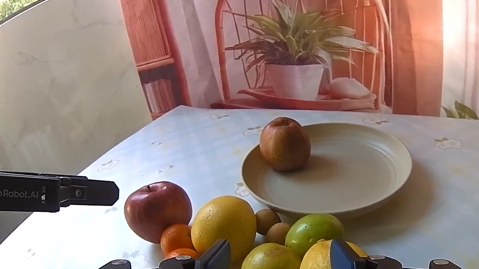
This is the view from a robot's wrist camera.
**Question:** Ignoring the half of the frame that the part of the plate at <356, 169> is missing from, which half remains to look at, left or right?
**Answer:** right

**Question:** Would the red apple at <162, 204> have to move leftward in the picture to reach its centre?
**Answer:** no

**Question:** Reading the image from left to right, which do you come to first, the lemon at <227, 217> or the green fruit at <314, 227>?
**Answer:** the lemon

**Question:** Sweeping a vertical line from the image's left edge toward its right, would it reach the lemon before the green fruit at <314, 227>?
**Answer:** yes

**Question:** Does nudging the brownish apple at <284, 141> toward the left edge of the picture mean closing in on the red apple at <162, 204> sideways?
**Answer:** yes

**Question:** If I add a logo on one half, which half keeps it off the part of the plate at <356, 169>, right or left?
**Answer:** left

